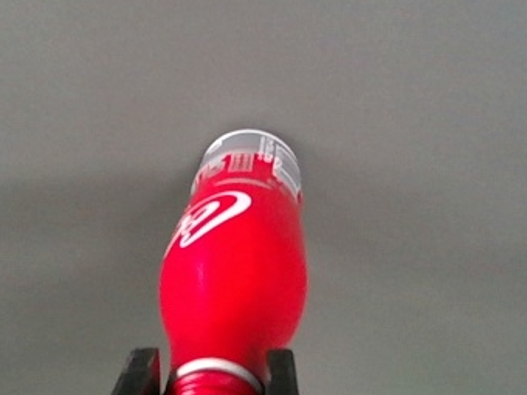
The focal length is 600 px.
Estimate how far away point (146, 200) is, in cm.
32.3
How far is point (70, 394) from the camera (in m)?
0.37
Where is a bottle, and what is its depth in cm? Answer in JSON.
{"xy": [231, 288], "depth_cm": 16.6}
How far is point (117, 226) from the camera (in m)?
0.33
